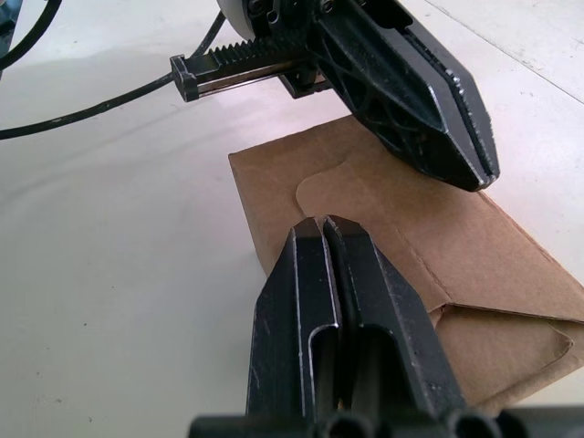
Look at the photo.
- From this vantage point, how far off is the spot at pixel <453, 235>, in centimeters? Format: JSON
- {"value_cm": 10.1}
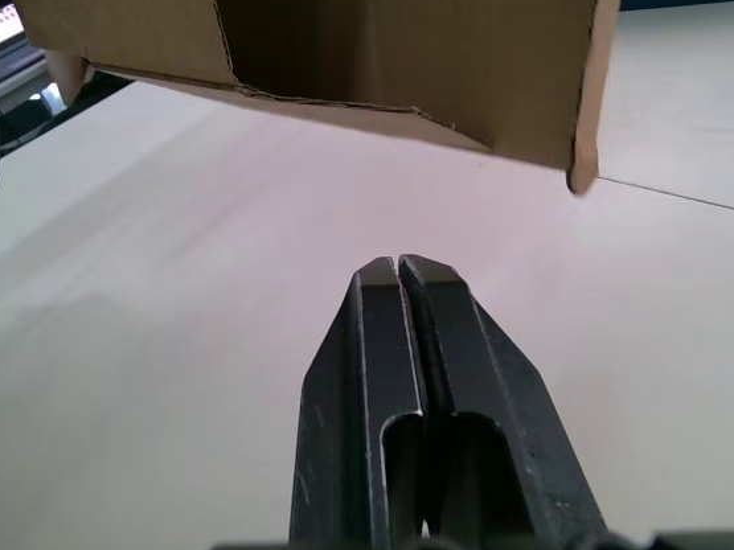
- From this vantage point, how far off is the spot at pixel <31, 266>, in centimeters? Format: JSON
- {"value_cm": 36.1}
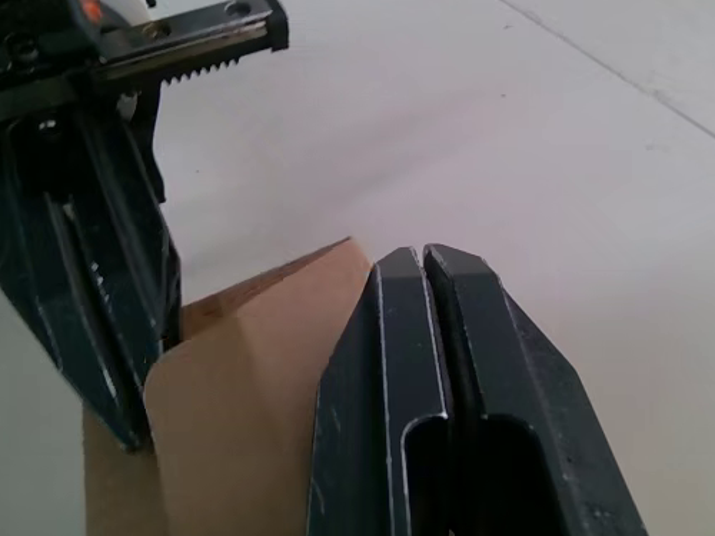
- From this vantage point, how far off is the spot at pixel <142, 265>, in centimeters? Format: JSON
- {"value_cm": 10.8}
